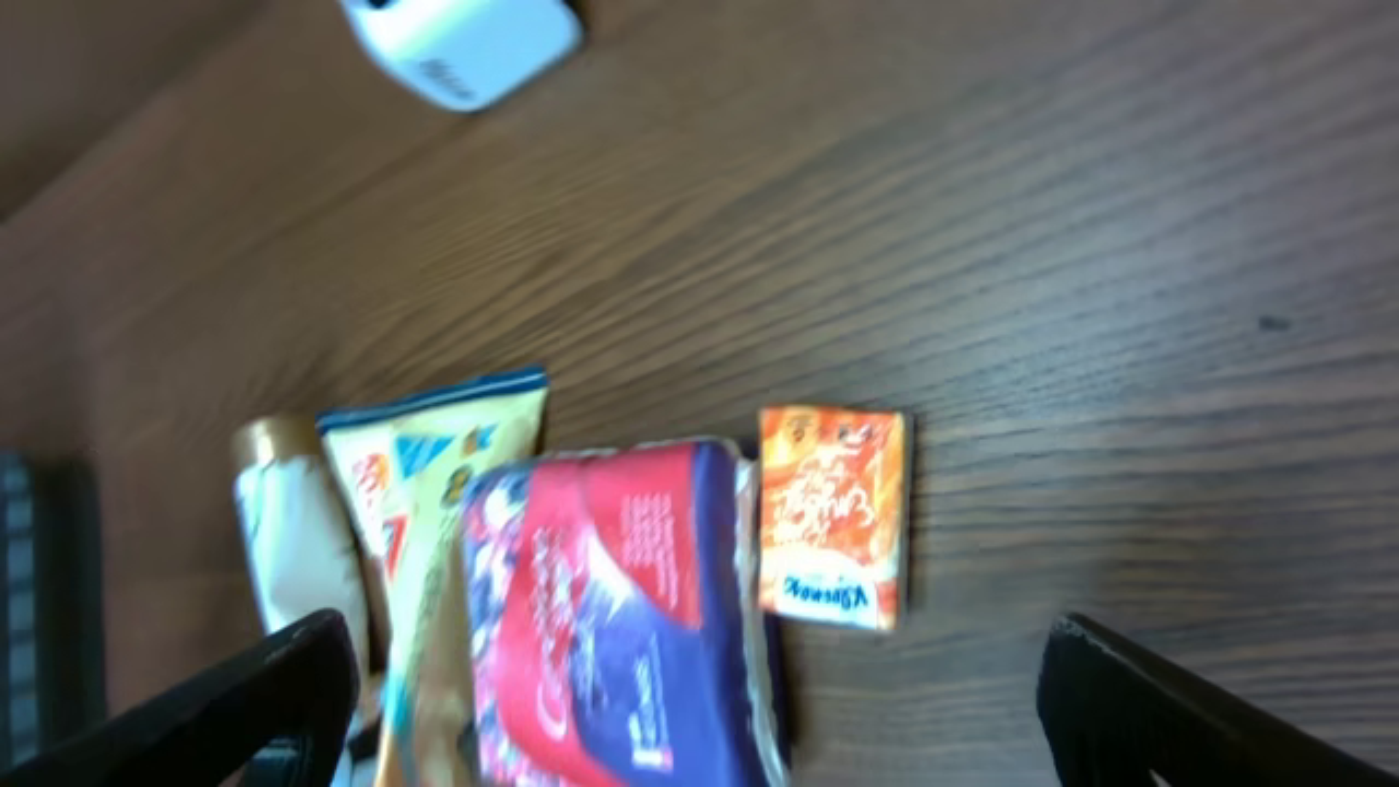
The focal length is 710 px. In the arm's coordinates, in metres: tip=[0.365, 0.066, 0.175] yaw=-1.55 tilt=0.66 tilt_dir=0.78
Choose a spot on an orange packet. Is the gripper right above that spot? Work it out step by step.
Orange packet: at (838, 455)
Spot straight below the gripper: (933, 504)
Gap right in the image ≈ -0.027 m
Gap up in the image ≈ 0.019 m
Image right, in the arm's axes = (cos(yaw), sin(yaw)) = (cos(-1.55), sin(-1.55)) = (0.021, -1.000)
Image up, in the arm's axes = (-sin(yaw), cos(yaw)) = (1.000, 0.021)
Move = gap right × image right + gap up × image up = -0.027 × (0.021, -1.000) + 0.019 × (1.000, 0.021) = (0.018, 0.027) m
New position = tip + move = (0.365, 0.066) + (0.018, 0.027) = (0.383, 0.093) m
Distance to move = √(0.018² + 0.027²) = 0.032 m
Lined up (within 0.02 m)? 0.032 ≥ 0.02, so no
